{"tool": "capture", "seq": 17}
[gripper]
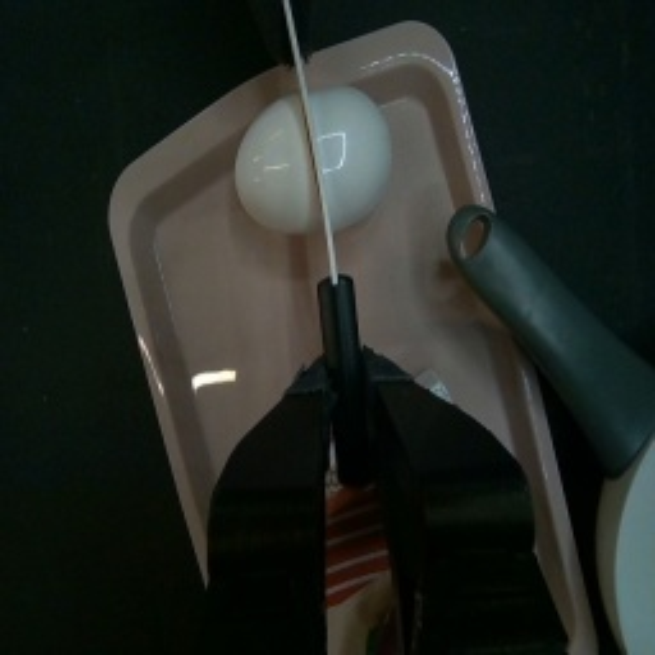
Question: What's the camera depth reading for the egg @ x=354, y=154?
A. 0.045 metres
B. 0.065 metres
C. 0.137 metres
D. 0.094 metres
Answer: C. 0.137 metres

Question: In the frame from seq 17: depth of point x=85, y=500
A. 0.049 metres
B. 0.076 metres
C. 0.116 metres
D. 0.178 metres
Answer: D. 0.178 metres

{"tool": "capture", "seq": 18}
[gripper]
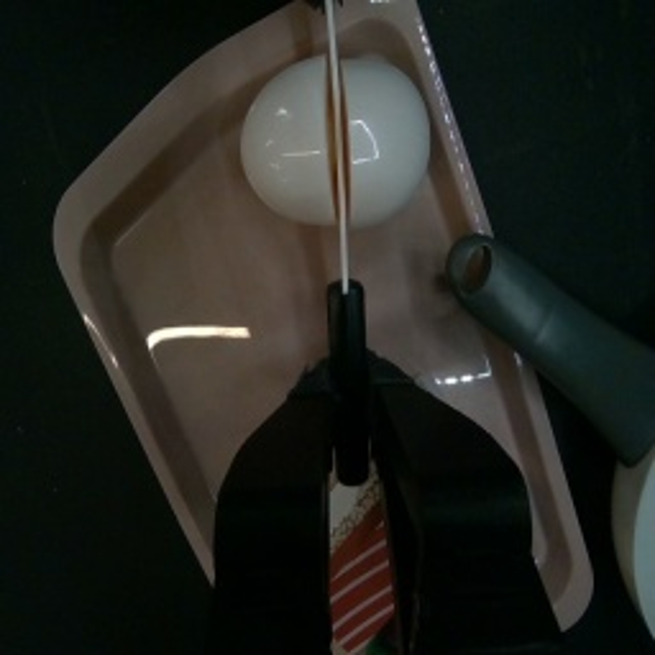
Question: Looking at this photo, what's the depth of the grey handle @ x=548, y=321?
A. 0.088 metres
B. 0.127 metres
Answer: B. 0.127 metres

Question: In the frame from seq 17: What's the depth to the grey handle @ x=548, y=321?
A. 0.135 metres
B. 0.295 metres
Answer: A. 0.135 metres

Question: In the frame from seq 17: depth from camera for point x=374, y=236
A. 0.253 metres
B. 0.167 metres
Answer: B. 0.167 metres

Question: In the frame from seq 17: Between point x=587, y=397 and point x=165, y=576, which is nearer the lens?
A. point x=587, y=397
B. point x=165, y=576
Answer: A. point x=587, y=397

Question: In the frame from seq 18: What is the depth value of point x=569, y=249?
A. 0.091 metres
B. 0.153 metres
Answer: B. 0.153 metres

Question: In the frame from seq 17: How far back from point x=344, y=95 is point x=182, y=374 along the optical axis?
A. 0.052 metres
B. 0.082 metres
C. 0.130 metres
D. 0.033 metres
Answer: D. 0.033 metres

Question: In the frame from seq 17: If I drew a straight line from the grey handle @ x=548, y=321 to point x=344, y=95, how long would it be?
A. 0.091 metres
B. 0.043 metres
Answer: A. 0.091 metres

